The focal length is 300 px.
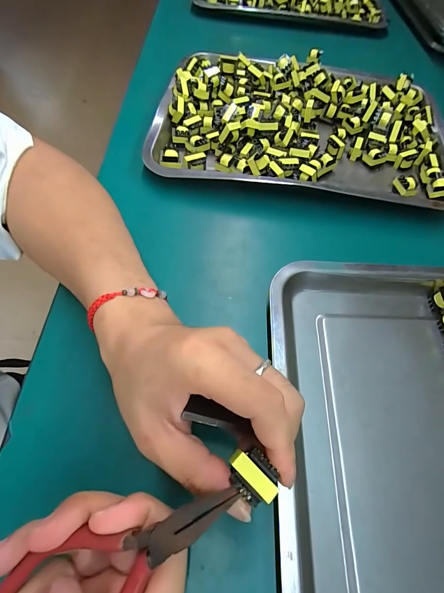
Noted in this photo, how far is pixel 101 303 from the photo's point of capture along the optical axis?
0.210 m

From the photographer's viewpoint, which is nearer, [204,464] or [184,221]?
[204,464]

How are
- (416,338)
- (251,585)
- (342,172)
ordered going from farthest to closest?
1. (251,585)
2. (342,172)
3. (416,338)

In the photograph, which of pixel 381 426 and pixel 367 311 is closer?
pixel 381 426

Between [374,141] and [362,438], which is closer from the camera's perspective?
[362,438]

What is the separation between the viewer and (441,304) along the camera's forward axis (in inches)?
10.63

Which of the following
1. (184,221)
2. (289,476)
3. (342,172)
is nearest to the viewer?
(289,476)

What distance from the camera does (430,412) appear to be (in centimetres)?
23.1

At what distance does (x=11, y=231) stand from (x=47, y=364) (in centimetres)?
12.2

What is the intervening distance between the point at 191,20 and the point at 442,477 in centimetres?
79.0

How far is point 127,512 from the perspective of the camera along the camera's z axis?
146mm

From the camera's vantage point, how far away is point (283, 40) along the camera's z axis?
590mm

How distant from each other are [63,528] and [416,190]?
431 mm

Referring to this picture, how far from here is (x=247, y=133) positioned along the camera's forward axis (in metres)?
0.368

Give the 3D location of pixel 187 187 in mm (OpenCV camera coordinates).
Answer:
(-36, -123, 340)

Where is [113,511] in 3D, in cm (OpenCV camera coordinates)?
(-5.1, 10.3, 14.6)

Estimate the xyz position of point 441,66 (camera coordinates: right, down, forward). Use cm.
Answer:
(41.4, -42.9, 52.0)

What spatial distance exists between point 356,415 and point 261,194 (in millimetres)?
252

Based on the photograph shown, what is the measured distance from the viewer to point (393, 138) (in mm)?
372

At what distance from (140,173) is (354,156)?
277 millimetres

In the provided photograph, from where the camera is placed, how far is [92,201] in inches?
10.45

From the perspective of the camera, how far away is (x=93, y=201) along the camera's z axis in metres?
0.267

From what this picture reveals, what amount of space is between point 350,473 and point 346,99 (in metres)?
0.471
